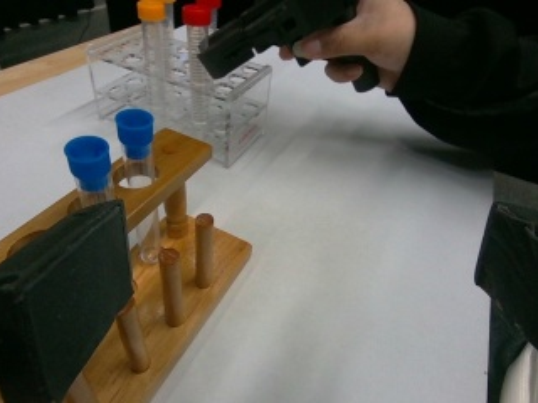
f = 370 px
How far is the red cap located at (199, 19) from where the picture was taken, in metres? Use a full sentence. The z-distance from the camera to the red cap located at (199, 19) is 0.274 m.
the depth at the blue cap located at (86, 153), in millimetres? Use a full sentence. The blue cap located at (86, 153) lies at roughly 144 mm from the camera.
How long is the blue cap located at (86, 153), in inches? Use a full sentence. The physical length of the blue cap located at (86, 153) comes to roughly 0.8 in.
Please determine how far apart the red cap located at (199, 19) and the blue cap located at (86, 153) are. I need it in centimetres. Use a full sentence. The segment joining the red cap located at (199, 19) and the blue cap located at (86, 153) has a length of 17.7 cm.
